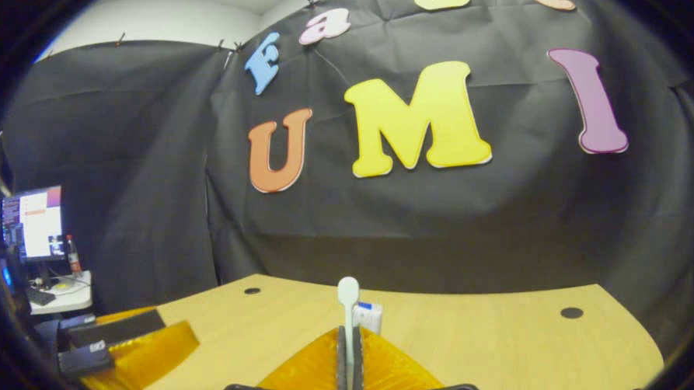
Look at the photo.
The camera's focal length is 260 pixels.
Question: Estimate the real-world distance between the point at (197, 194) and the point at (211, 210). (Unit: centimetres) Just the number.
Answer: 14.3

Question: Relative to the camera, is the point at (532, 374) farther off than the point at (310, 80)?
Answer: No.

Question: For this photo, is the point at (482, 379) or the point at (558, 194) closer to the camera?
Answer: point at (482, 379)

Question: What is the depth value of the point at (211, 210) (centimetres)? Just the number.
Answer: 112.1

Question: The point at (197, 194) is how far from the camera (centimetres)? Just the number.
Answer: 113.8

